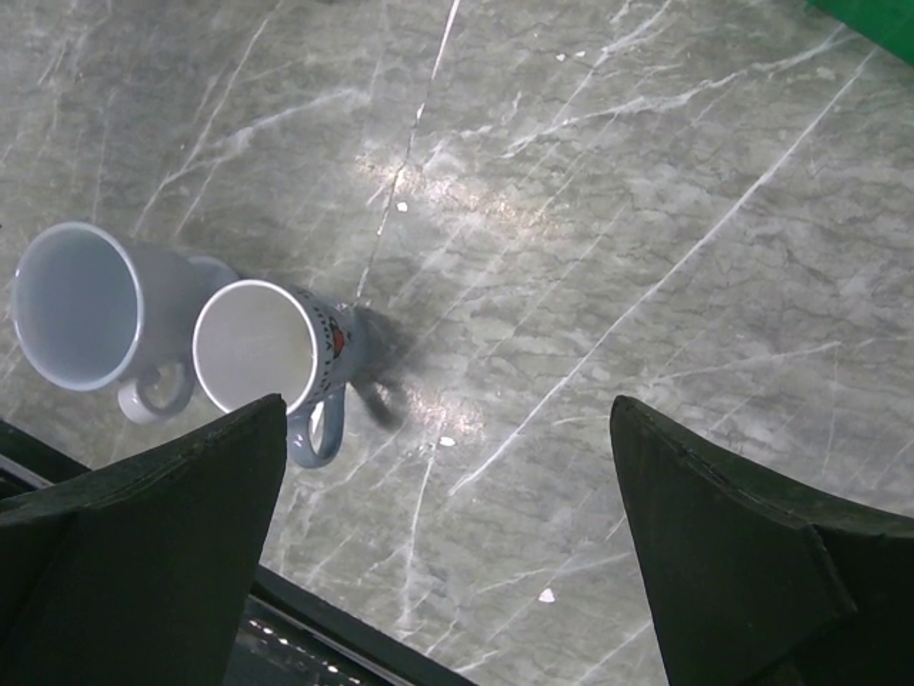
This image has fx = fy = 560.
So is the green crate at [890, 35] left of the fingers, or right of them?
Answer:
Right.
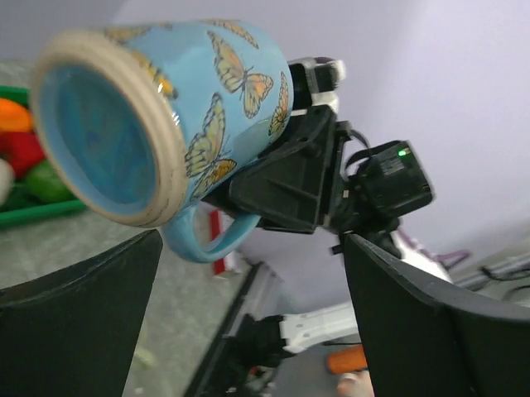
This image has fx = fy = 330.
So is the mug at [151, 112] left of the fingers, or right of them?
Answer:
Left.
